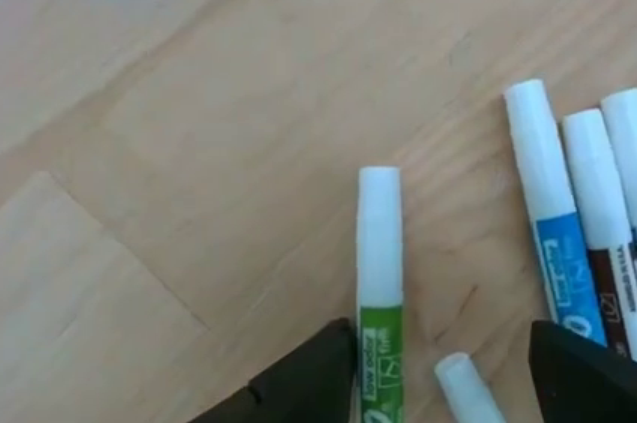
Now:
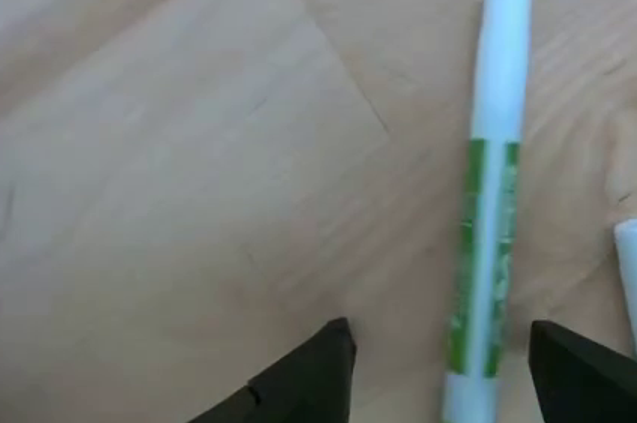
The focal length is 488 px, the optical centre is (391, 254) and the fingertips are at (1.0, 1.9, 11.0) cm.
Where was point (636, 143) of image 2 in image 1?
[439, 284]
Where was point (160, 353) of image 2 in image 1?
out of view
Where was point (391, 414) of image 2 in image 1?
out of view
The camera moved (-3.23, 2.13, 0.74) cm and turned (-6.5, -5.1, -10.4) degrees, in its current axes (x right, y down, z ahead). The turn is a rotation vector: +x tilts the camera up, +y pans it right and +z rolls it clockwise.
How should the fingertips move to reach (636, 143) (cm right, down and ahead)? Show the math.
Match in image 1: (439, 284)
Lens distortion: small
Corrected for the turn = (439, 284) rotated by (6.5, 5.1, 10.4) degrees = (482, 241)
Disparity in x = 482 - 636 = -154 px
Pixels from centre = 482 - 391 = 91 px
Depth = (focal length * move right - pixels from centre * move ahead) / disparity = (488 * (-3.23) - 91 * 0.74) / (-154) = (-1576.24 - 67.34) / (-154) = -1643.58 / (-154) = 10.7 cm
Right of the camera = (x - centre x) * depth / focal length = (636 - 391) * 10.7 / 488 = 5.4 cm
Down from the camera = (y - centre y) * depth / focal length = (143 - 254) * 10.7 / 488 = -2.4 cm
From the fingertips = (right, down, depth) - fingertips = (5.4, -2.4, 10.7) - (1.0, 1.9, 11.0) = (4.4, -4.3, -0.3) cm
Would the fingertips close on that exact spot? no
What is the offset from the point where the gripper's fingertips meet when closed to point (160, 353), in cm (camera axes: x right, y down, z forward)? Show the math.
Match in image 1: out of view, so can't triangulate
Depth ≈ 11.7 cm
Right of the camera = (x - centre x) * depth / focal length = (160 - 391) * 11.7 / 488 = -5.5 cm
Down from the camera = (y - centre y) * depth / focal length = (353 - 254) * 11.7 / 488 = 2.4 cm
From the fingertips = (right, down, depth) - fingertips = (-5.5, 2.4, 11.7) - (1.0, 1.9, 11.0) = (-6.5, 0.5, 0.7) cm
Would the fingertips close on that exact spot? no
